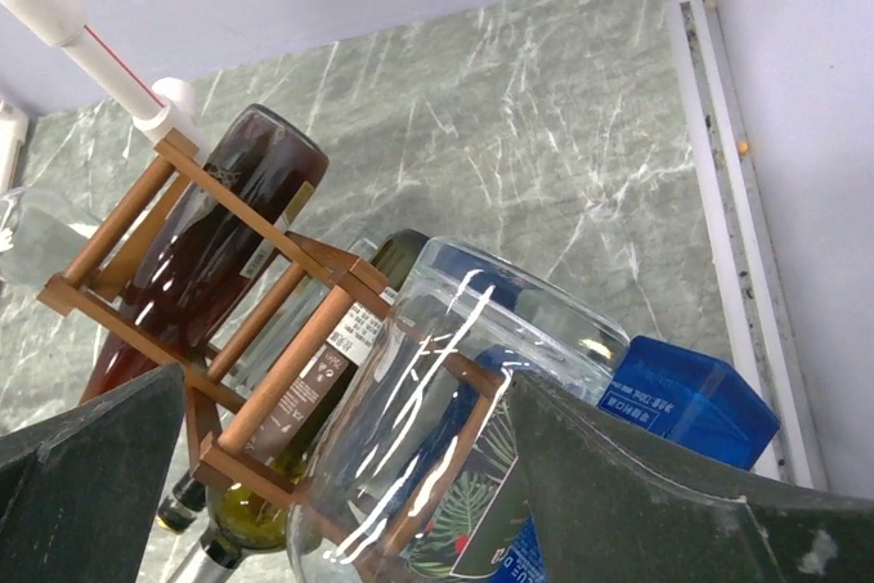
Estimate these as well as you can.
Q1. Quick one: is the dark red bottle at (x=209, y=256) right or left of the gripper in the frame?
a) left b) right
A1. a)

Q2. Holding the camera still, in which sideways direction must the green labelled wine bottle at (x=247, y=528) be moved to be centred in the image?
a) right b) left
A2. a)

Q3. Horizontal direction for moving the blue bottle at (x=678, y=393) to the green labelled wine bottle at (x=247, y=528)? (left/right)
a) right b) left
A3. b)

